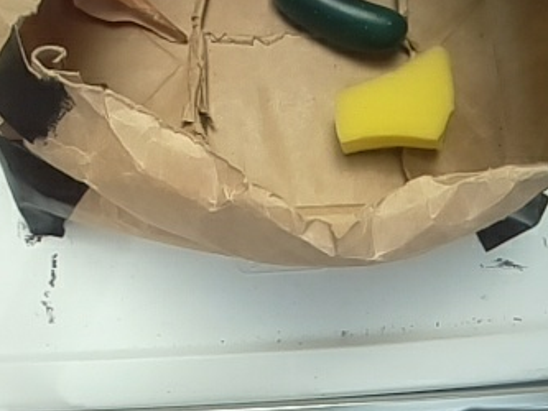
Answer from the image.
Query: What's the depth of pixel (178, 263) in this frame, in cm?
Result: 27.5
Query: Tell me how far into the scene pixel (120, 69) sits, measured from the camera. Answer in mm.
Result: 287
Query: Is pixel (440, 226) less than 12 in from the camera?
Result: yes
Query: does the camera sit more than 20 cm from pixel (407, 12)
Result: yes
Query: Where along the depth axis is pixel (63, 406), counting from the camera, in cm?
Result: 25.6
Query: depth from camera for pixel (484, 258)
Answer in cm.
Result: 29.0
